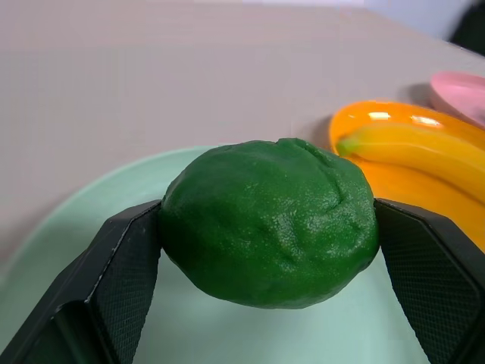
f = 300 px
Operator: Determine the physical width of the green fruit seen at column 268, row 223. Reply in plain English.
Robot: The estimated width of the green fruit seen at column 268, row 223 is 2.5 in.
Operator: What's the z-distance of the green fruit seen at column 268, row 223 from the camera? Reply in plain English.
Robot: The scene depth at the green fruit seen at column 268, row 223 is 2.9 in.
